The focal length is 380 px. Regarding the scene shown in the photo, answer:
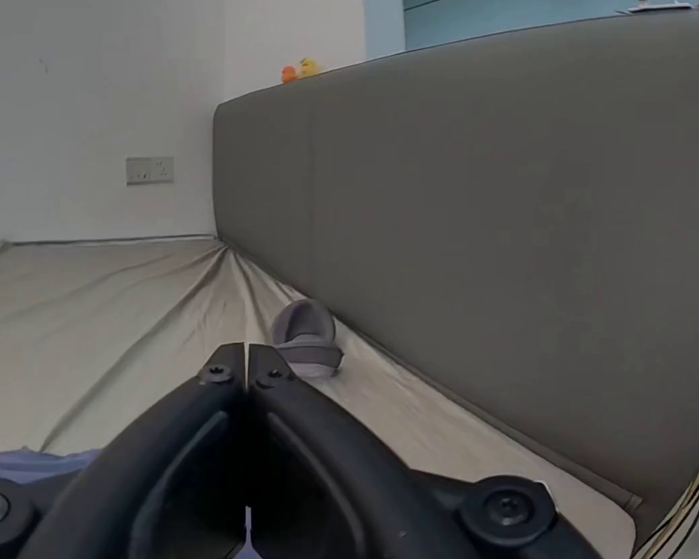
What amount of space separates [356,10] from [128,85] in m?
0.879

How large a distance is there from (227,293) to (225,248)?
1.300ft

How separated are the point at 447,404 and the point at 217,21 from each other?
1.390 m

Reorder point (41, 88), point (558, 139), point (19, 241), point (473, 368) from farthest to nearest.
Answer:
point (19, 241)
point (41, 88)
point (473, 368)
point (558, 139)

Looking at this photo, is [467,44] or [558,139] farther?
[467,44]

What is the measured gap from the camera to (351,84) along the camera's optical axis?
0.599m

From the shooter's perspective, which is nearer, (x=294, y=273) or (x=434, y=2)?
(x=294, y=273)

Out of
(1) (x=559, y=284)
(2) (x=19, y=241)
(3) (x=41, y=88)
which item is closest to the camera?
(1) (x=559, y=284)

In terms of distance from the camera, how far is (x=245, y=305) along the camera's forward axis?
0.824 meters

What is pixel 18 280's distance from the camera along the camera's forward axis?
708 millimetres

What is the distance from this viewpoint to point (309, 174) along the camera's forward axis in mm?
747

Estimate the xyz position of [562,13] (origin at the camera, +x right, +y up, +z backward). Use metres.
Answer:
(2.487, 2.518, -3.037)

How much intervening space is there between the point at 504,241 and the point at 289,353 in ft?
1.066

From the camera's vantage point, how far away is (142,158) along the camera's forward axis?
1133mm

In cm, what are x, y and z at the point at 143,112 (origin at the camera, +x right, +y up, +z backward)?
(-70.0, 56.4, -107.8)

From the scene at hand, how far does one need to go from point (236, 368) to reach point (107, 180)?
1316mm

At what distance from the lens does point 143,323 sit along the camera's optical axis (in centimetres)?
67.2

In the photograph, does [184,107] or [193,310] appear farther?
[184,107]

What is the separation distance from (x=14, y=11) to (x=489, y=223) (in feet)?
4.870

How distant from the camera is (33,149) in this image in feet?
2.932

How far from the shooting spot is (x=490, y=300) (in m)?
0.477

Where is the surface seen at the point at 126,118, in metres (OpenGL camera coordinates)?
(-0.750, 0.534, -1.050)

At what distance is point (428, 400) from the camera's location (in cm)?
56.4
